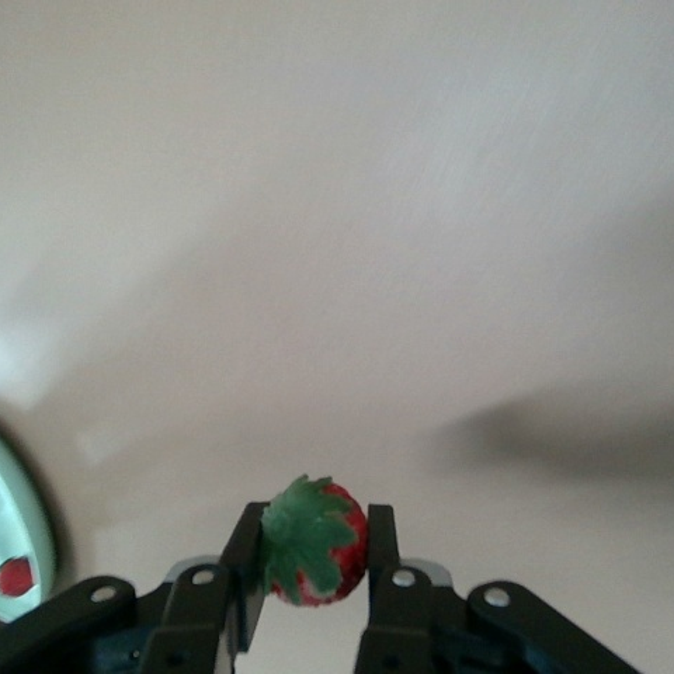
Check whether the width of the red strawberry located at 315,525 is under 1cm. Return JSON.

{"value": false}

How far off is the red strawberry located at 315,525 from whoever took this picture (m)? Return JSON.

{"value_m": 0.135}

